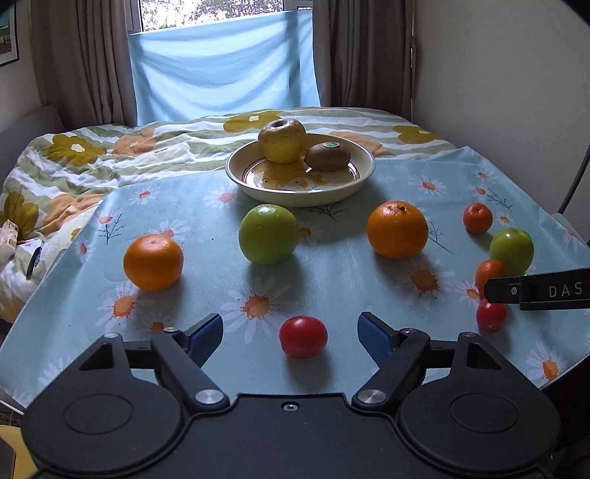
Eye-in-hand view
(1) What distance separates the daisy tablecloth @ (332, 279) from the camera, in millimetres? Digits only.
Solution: 242
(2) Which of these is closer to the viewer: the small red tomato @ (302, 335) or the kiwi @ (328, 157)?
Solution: small red tomato
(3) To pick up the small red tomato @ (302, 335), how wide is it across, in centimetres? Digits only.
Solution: 3
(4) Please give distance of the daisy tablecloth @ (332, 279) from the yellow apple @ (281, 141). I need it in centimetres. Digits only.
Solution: 22
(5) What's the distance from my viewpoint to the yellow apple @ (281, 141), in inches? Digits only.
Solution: 14
